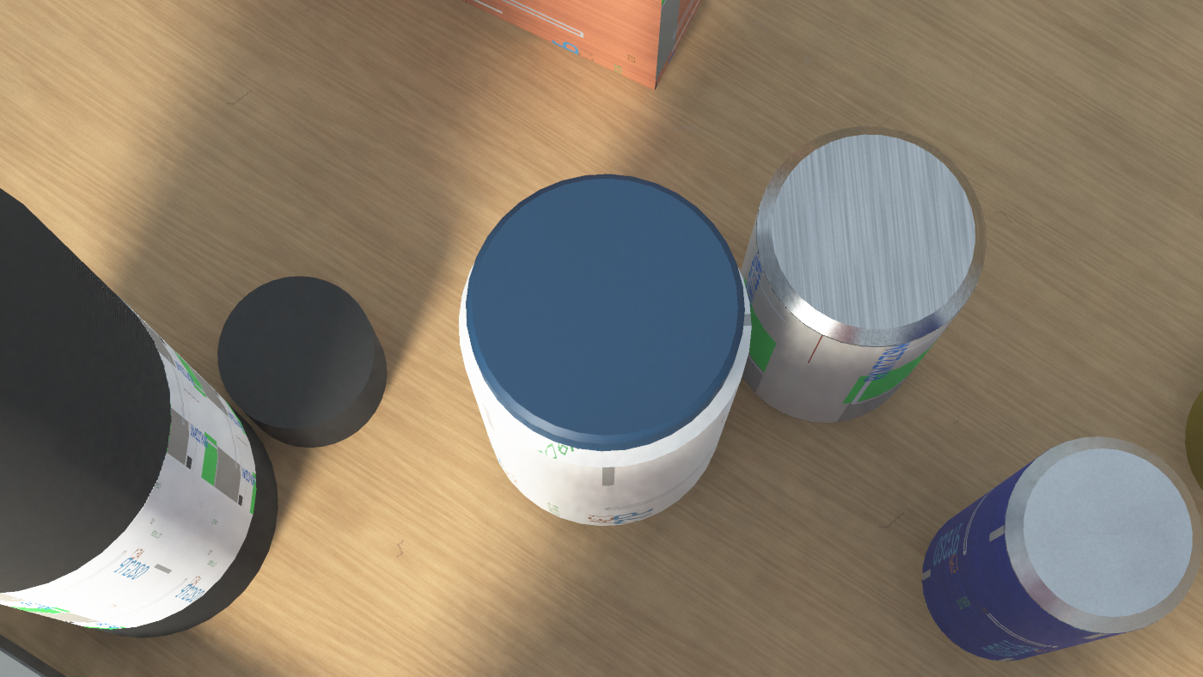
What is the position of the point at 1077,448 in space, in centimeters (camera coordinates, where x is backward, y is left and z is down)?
(-47.4, -12.9, 3.0)

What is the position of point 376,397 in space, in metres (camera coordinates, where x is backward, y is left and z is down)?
(-0.603, 0.077, 0.020)

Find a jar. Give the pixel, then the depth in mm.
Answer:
[604, 345], 467 mm

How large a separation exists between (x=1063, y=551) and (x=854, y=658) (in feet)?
0.46

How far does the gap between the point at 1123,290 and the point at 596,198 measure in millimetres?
237

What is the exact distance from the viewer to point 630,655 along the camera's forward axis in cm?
59.2

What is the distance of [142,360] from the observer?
16.93 inches

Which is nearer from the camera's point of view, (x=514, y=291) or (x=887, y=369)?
(x=514, y=291)

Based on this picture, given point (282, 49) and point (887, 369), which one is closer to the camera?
point (887, 369)

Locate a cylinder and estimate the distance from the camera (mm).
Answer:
(302,362), 580 mm

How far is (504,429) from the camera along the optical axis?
48.5cm

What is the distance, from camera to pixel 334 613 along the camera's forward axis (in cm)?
59.5

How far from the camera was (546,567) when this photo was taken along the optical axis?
0.60 meters

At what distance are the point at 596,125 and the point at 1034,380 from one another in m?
0.18

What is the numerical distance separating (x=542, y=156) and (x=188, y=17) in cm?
14.2

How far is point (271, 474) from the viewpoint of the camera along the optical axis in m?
0.60

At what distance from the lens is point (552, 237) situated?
1.556 ft

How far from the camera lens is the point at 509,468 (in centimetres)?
56.5

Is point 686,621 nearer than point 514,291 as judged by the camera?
No
